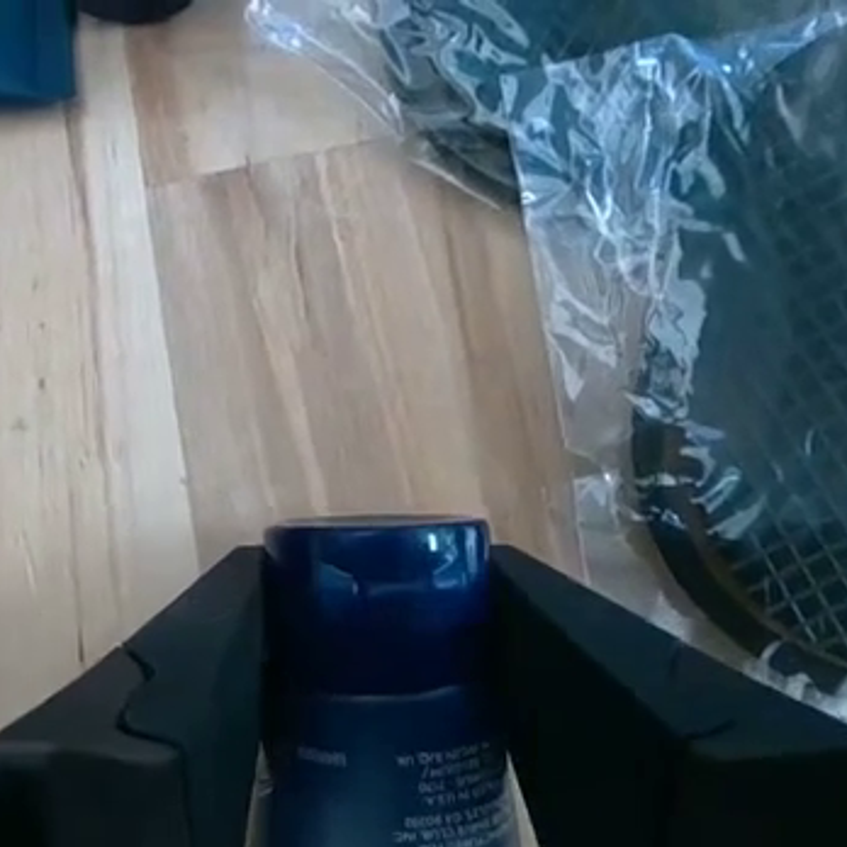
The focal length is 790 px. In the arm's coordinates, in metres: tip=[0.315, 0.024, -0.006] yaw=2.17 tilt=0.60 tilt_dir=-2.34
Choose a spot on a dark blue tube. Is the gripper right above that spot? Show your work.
Dark blue tube: at (373, 670)
Going straight down, the gripper lands at: (387, 571)
Error right in the picture ~ -0.001 m
Error up in the picture ~ -0.012 m
Picture right, in the arm's axes = (cos(yaw), sin(yaw)) = (cos(2.17), sin(2.17)) = (-0.564, 0.826)
Picture up, in the arm's axes = (-sin(yaw), cos(yaw)) = (-0.826, -0.564)
Move = error right * picture right + error up * picture up = -0.001 * (-0.564, 0.826) + (-0.012) * (-0.826, -0.564) = (0.010, 0.006) m
Goal = tip + move = (0.315, 0.024) + (0.010, 0.006) = (0.325, 0.030) m
Length of the move = sqrt(0.010**2 + 0.006**2) = 0.012 m
Lined up (within 0.02 m)? 0.012 < 0.02, so yes
